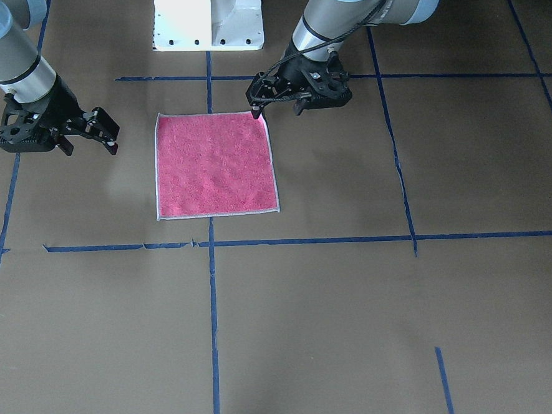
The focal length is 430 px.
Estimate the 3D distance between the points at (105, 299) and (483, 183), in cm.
80.5
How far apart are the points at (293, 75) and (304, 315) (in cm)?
42.1
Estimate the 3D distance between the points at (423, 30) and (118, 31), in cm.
75.7
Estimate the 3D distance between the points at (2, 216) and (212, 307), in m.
0.45
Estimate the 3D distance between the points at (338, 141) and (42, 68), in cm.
59.8
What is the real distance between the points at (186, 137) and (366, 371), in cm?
57.2
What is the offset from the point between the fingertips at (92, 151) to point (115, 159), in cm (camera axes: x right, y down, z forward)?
0.8, 0.6, 11.3
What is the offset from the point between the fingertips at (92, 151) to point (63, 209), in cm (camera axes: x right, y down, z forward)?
-7.8, 10.8, 6.0
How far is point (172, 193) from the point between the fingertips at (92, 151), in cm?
17.6
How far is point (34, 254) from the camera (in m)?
0.81
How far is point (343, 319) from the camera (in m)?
0.79
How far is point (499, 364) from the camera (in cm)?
76.5
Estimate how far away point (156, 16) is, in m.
1.05
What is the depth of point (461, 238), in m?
0.86
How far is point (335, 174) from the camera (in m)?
0.91
